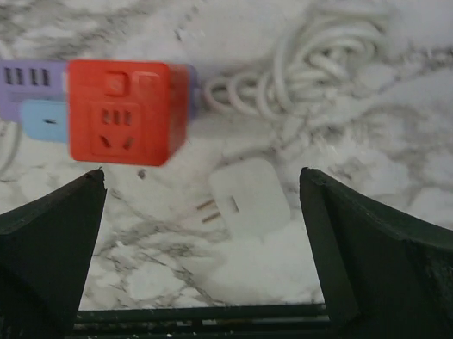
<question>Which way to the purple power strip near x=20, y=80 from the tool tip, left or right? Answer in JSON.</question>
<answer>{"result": "left"}</answer>
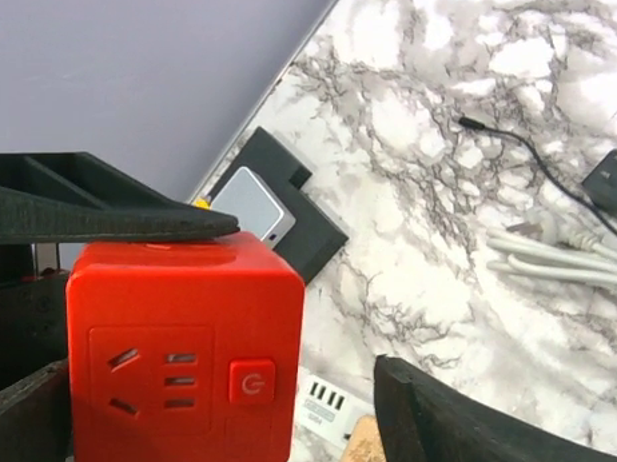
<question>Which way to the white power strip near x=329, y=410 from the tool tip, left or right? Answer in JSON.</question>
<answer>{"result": "right"}</answer>
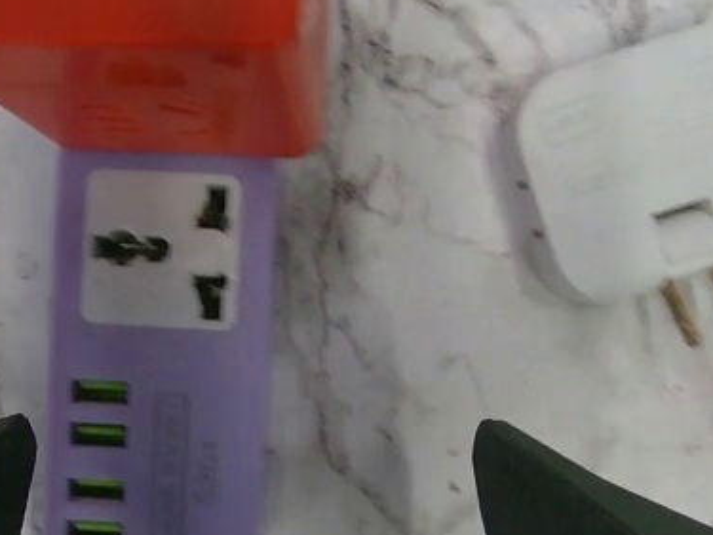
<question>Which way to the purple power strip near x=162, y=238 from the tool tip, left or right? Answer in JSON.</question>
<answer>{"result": "left"}</answer>
